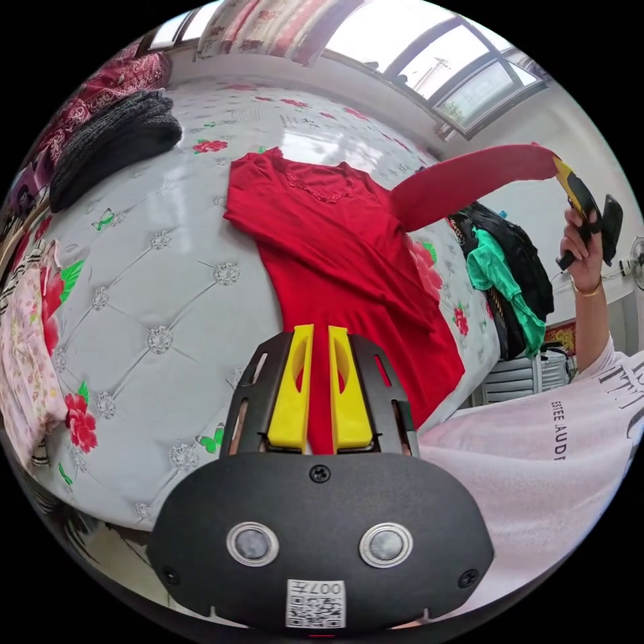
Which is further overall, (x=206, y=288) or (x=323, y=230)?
(x=323, y=230)

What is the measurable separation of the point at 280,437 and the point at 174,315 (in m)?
0.19

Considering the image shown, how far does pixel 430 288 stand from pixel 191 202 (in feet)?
1.49

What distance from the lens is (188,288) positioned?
0.579 ft

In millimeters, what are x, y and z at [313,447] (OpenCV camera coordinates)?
(-14, 136, 187)

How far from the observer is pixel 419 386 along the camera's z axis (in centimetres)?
25.8

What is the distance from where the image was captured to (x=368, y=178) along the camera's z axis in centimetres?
36.9

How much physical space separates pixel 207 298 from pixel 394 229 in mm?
353

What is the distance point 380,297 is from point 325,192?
22.7 cm

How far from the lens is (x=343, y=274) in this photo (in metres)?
0.25

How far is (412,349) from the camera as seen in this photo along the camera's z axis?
10.90 inches

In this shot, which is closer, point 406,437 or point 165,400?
point 406,437

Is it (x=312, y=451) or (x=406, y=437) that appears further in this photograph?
(x=312, y=451)

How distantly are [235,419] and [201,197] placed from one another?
308 millimetres

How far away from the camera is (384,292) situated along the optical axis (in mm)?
276

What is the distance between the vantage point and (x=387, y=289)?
28.1cm

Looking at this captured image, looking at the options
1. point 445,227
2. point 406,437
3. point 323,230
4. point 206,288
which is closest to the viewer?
point 406,437

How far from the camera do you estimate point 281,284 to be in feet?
0.71

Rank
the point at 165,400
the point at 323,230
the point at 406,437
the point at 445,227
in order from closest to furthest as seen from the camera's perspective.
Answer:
the point at 406,437 → the point at 165,400 → the point at 323,230 → the point at 445,227

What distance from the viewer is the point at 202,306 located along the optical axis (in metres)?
0.18

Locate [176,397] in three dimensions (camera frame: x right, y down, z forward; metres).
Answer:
(-0.151, 0.071, 0.146)

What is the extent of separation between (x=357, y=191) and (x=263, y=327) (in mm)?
357

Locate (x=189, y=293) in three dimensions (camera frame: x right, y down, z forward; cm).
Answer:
(-15.2, -3.7, 17.6)
